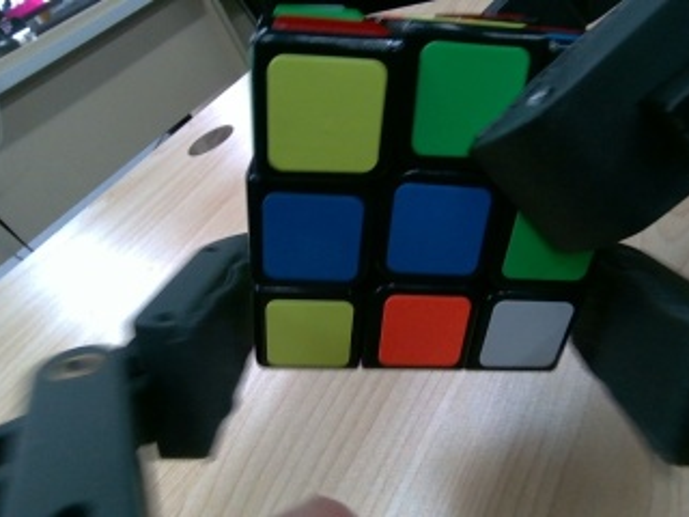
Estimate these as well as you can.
Q1. how far is the cube near x=412, y=203 from the point at x=362, y=304 in real life
I need it in cm. Reply in plain English.
A1. Approximately 2.2 cm.

Q2. Estimate the camera's range to the cube near x=412, y=203. I need it in cm. Reply in plain English.
A2. 8.0 cm.

Q3. Camera-to-point at x=147, y=190 range? I need it in cm. Reply in plain English.
A3. 42.6 cm or so.

Q4. From the camera, how far is the point at x=302, y=356? I need it in cm. Reply in plain English.
A4. I'd say 9.3 cm.

Q5. closer to camera: the point at x=67, y=263 or the point at x=377, y=203? Reply in plain English.
A5. The point at x=377, y=203 is the nearer one.

Q6. I want to know how far the point at x=248, y=457 is from the camera. I need it in cm. Reply in plain English.
A6. 18.3 cm from the camera.

Q7. Which one is farther, camera-wise: the point at x=362, y=304 or the point at x=39, y=134? Reply in plain English.
A7. That would be the point at x=39, y=134.

